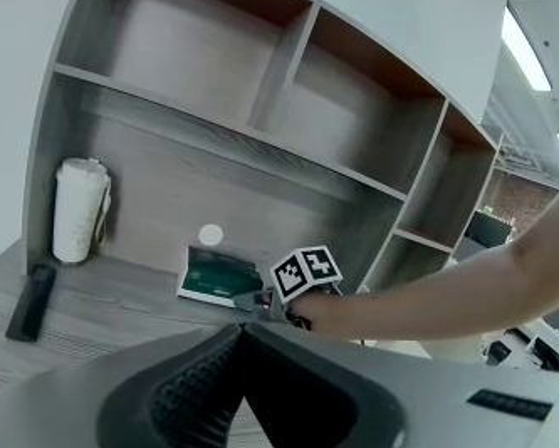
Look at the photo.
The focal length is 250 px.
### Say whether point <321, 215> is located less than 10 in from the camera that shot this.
No

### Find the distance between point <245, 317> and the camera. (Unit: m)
Maybe 0.508 m.

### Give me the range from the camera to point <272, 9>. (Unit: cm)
That's 34.0 cm.

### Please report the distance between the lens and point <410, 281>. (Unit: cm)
About 72.7 cm.

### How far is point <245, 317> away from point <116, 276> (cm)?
Best guess: 27.4 cm.

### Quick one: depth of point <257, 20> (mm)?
Estimated at 381 mm.

